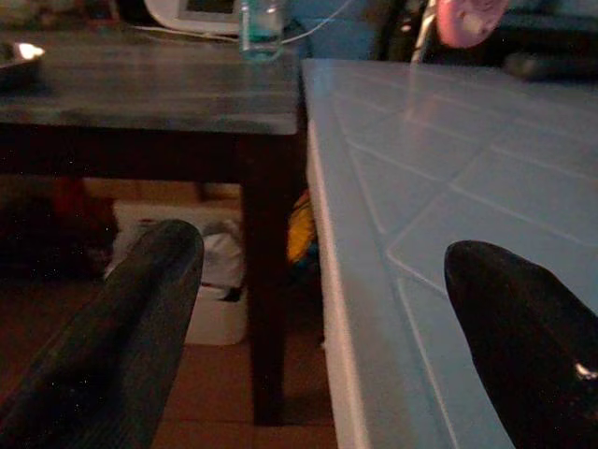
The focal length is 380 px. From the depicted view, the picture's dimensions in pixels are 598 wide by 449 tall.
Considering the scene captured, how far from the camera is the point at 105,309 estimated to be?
65 mm

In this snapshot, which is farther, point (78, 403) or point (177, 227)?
point (177, 227)

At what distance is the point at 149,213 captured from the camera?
94.8cm

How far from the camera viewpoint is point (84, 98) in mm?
390

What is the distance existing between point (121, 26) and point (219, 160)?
1.741 feet

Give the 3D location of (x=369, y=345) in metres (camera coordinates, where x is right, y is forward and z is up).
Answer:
(0.028, 0.154, -0.050)

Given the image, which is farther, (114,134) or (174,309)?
(114,134)

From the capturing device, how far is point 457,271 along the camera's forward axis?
9.7 centimetres

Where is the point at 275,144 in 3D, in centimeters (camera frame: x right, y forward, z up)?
(-2.6, 38.2, 7.9)

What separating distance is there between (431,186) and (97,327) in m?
0.248

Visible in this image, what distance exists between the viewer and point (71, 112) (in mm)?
363

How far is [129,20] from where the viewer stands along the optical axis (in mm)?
789

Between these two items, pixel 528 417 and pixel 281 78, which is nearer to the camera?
pixel 528 417

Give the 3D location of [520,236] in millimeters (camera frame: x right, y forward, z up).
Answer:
(131, 225, -8)

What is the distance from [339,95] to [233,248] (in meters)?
0.499

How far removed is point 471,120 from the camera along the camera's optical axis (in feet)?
1.314

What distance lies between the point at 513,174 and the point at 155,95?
35.5cm

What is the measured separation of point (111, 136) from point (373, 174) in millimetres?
272

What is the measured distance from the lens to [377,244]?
8.29 inches

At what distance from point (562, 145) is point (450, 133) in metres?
0.103

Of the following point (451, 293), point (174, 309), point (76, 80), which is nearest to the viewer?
point (174, 309)

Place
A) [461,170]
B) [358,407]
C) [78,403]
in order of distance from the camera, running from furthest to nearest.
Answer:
[461,170] → [358,407] → [78,403]

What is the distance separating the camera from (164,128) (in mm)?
373
